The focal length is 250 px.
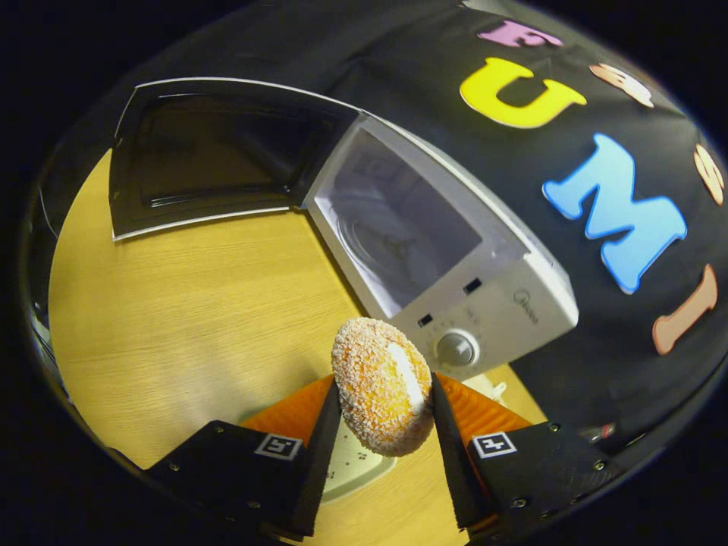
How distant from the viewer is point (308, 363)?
251mm

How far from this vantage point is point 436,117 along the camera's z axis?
52.7 centimetres

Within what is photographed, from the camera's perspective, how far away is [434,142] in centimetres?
55.5

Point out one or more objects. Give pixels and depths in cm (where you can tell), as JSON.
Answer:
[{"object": "round sugar-coated bun", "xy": [375, 371], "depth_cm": 11.3}, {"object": "white plate", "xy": [353, 462]}, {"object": "wooden table", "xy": [201, 303], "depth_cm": 22.9}, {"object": "microwave", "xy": [497, 296], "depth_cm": 17.5}]

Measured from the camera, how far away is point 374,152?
0.37 m

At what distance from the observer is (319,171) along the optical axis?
1.202 feet

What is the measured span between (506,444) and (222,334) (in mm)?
263

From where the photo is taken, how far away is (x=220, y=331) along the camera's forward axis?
0.730 ft

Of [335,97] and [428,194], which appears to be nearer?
[428,194]

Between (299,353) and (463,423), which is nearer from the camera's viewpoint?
(463,423)

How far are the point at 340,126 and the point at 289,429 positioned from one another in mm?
392

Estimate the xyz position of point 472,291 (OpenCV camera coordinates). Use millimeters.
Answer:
(94, 18, 195)

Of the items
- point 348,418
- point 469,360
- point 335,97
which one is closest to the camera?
point 348,418

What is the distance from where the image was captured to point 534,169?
1.366 feet

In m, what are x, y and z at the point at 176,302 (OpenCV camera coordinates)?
(-0.213, 0.035, 0.211)

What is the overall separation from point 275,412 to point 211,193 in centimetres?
32.1

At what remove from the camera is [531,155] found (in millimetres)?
410

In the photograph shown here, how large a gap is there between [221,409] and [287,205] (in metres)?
0.36
